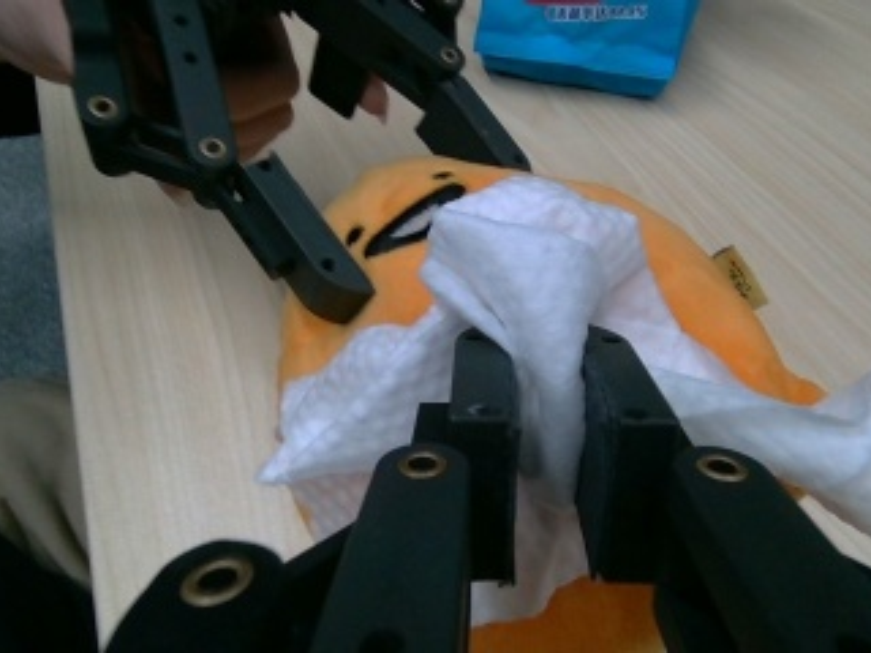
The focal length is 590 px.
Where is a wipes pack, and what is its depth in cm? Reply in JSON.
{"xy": [592, 44], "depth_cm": 31.6}
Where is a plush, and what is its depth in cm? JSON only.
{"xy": [597, 618], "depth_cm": 8.9}
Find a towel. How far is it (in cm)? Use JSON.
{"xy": [537, 270], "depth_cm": 8.6}
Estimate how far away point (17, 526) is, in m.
0.276
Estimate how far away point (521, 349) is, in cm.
8.9
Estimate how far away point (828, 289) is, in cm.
25.3
